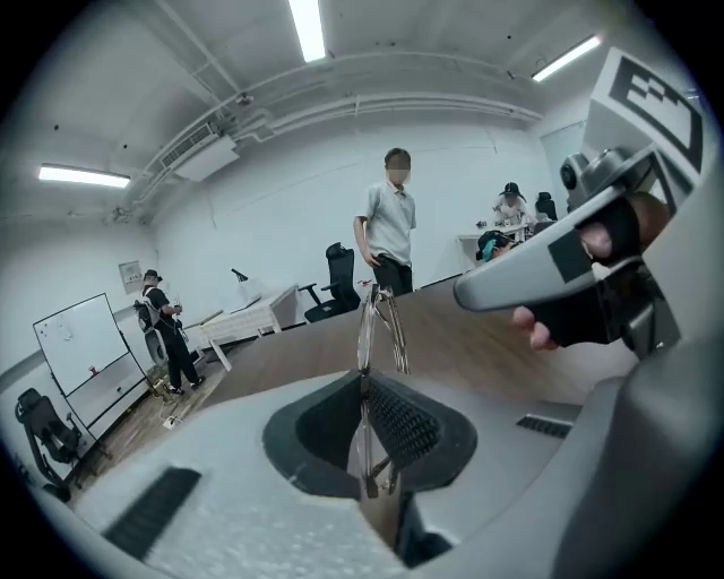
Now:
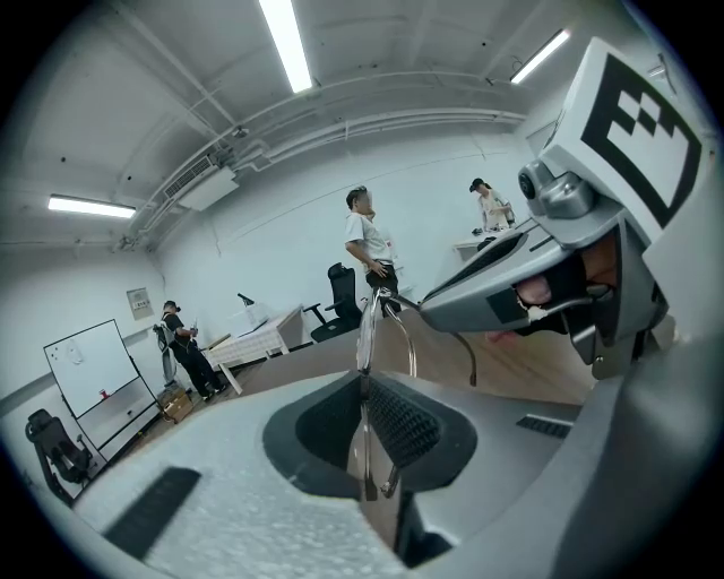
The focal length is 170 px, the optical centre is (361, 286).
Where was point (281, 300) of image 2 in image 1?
[275, 277]
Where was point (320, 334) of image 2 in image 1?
[314, 314]
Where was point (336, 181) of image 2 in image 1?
[341, 158]
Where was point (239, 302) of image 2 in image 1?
[232, 278]
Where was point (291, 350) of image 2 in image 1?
[283, 329]
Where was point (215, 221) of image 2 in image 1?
[212, 193]
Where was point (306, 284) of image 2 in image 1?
[302, 262]
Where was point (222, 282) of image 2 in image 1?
[216, 256]
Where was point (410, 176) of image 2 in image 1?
[418, 160]
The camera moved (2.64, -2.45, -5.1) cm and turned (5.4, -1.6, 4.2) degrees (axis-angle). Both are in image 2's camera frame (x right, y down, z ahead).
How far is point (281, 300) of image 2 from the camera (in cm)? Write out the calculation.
Same point in image 1: (275, 277)
Lens distortion: small
Corrected for the turn = (275, 277) rotated by (-5.4, 1.6, -4.2) degrees = (281, 299)
Shift in y = 299 - 300 = -1 px, too small to triangulate
Depth by eye ~ 252.2 cm
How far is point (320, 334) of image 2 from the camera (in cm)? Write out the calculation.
Same point in image 1: (314, 314)
Lens distortion: small
Corrected for the turn = (314, 314) rotated by (-5.4, 1.6, -4.2) degrees = (321, 334)
Shift in x = 321 - 320 = 1 px, too small to triangulate
Depth by eye ~ 186.1 cm
